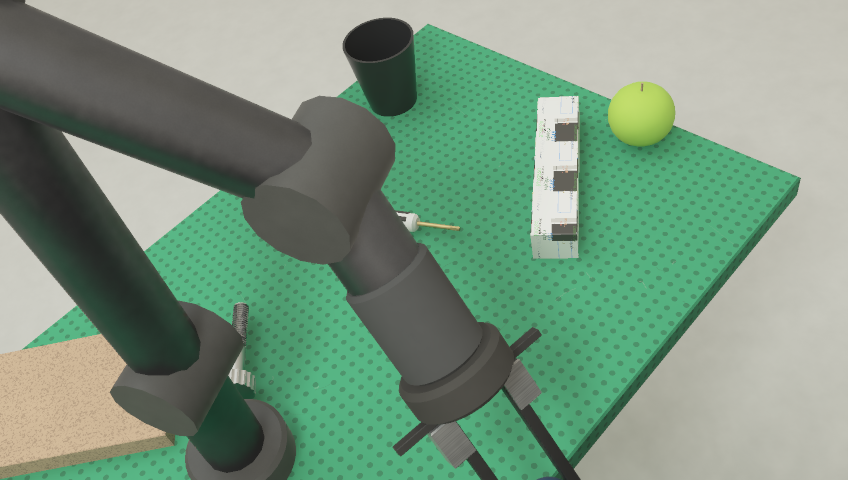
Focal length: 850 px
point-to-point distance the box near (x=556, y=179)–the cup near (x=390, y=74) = 9.5 in.
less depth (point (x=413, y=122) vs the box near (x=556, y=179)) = The box near (x=556, y=179).
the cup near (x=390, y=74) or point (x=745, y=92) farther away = Point (x=745, y=92).
